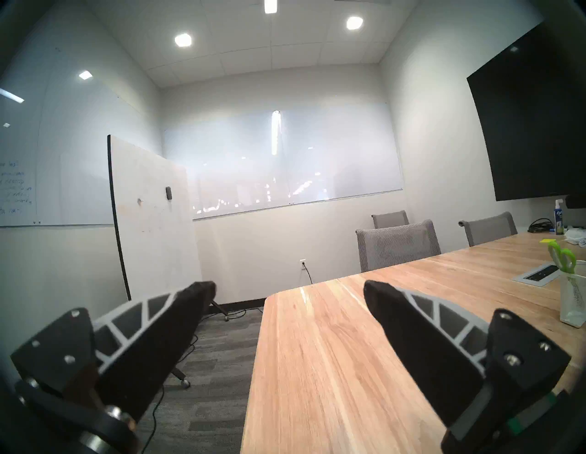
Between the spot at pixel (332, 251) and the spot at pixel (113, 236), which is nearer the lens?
spot at pixel (113, 236)
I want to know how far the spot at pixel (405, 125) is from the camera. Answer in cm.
253
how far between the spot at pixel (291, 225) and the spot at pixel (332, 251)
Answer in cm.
59
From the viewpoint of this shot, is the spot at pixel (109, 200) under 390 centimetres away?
yes
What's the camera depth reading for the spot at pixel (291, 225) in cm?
274
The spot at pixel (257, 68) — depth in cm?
267
